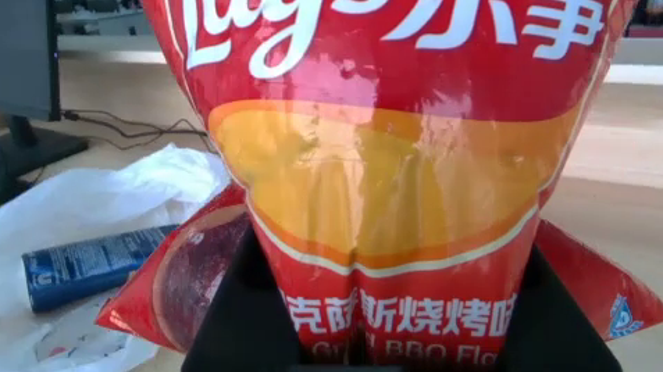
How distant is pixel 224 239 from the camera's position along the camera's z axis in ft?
0.327

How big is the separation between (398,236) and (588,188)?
551mm

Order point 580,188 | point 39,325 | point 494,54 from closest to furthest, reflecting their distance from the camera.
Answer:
point 494,54 < point 39,325 < point 580,188

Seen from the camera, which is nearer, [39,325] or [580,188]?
[39,325]

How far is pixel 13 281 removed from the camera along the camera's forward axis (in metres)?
0.405

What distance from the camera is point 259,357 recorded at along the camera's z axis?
6.9 cm

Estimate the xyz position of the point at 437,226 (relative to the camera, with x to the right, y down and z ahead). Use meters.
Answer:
(0.014, 0.006, 0.062)

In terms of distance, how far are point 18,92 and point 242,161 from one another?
0.812 meters

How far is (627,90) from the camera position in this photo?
46.1 cm

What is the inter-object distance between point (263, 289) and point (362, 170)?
0.033 metres

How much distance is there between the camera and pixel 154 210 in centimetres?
54.2

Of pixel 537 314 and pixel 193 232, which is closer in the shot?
pixel 537 314

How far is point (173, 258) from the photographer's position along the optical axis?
3.85 inches

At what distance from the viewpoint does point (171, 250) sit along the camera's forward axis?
0.100m

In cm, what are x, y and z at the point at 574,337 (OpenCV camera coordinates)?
(3.9, 2.4, 7.2)

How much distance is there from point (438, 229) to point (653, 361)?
359mm

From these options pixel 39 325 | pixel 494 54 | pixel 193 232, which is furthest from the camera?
pixel 39 325

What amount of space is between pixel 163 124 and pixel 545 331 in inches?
35.20

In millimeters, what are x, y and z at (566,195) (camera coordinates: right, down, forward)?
(274, 11, 520)

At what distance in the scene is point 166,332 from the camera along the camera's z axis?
9.9 centimetres

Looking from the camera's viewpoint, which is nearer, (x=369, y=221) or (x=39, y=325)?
(x=369, y=221)

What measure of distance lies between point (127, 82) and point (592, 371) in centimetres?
94.2

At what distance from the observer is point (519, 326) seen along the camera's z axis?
7.4 cm
